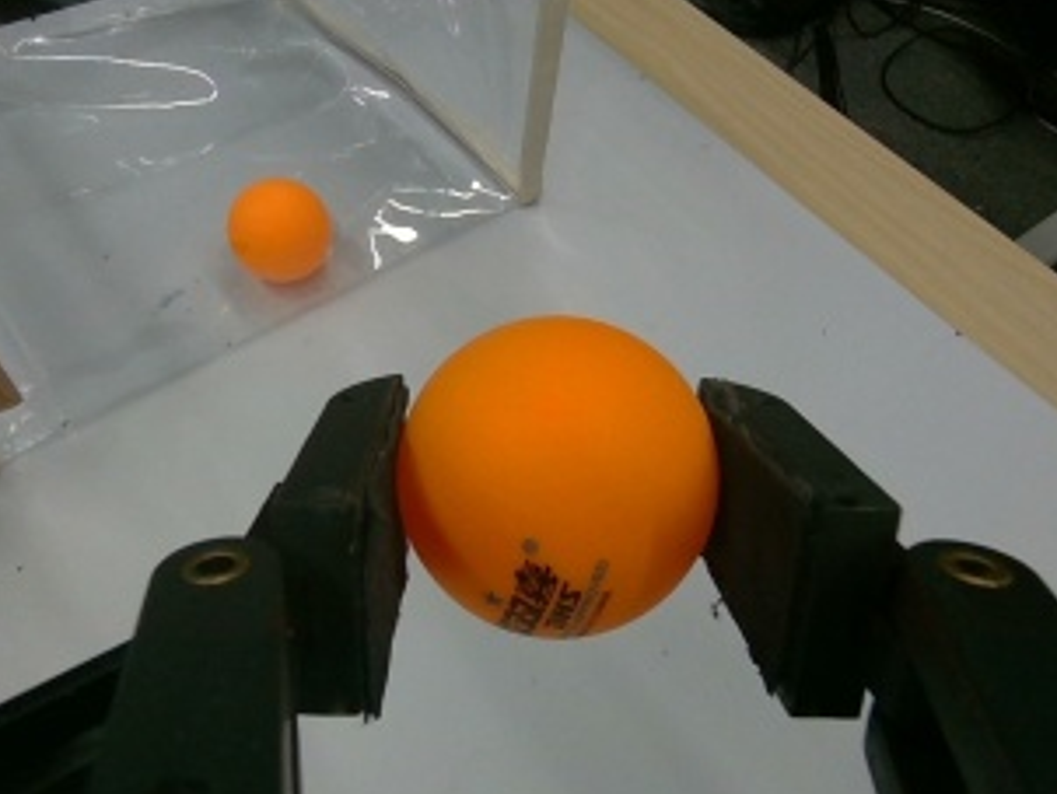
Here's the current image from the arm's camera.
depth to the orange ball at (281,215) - 29 cm
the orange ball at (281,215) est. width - 4 cm
